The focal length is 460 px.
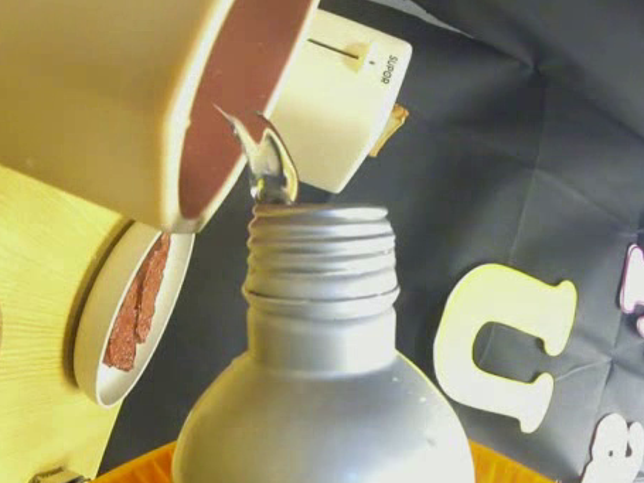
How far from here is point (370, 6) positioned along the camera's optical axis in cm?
90.7

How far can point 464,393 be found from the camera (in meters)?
0.739

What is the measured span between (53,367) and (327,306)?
0.271 m

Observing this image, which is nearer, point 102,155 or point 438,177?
point 102,155

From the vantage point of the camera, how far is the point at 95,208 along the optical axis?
273mm

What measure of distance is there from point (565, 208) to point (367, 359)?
0.979 meters

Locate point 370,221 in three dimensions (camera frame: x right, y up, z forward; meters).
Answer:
(0.009, 0.004, 0.085)

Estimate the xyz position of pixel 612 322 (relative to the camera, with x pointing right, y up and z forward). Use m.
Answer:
(0.653, -0.204, 0.885)

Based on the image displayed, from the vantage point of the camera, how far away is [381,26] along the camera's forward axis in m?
0.897

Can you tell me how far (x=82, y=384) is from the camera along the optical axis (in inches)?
11.14

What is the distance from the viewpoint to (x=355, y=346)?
0.273 feet

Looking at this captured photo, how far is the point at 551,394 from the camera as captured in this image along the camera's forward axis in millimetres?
796

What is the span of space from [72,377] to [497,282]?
71.6cm

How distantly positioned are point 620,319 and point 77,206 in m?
1.079

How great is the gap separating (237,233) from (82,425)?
421mm

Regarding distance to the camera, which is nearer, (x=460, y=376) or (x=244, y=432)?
(x=244, y=432)

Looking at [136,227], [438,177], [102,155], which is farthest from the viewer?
[438,177]

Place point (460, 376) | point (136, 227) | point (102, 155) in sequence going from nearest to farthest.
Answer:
point (102, 155) < point (136, 227) < point (460, 376)

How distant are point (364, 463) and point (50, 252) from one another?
225mm

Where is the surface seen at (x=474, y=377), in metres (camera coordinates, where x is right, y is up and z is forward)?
(0.268, -0.272, 0.750)

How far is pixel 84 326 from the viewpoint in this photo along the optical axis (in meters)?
0.274

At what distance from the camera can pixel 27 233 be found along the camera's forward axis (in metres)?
0.196

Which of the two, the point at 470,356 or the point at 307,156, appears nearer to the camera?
the point at 307,156
